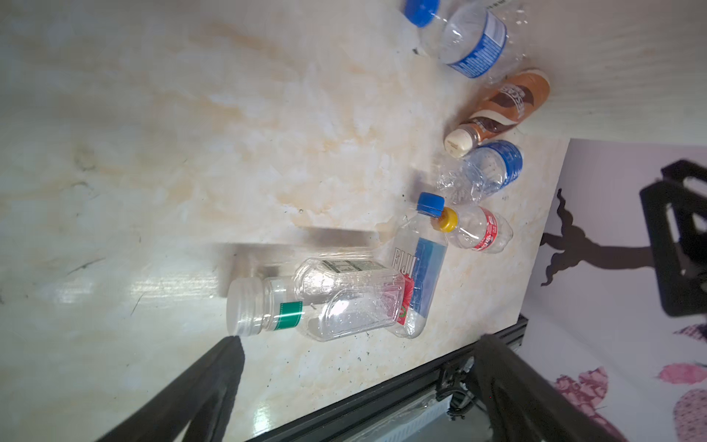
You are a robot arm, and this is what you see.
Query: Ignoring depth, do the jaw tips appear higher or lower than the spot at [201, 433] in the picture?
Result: higher
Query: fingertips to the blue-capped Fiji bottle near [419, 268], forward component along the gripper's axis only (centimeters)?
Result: 15.8 centimeters
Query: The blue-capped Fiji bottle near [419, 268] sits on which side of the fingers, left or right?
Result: right
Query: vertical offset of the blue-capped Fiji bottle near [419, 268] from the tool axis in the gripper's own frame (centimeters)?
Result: 9.1 centimeters down
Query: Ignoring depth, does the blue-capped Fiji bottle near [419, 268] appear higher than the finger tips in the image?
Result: yes
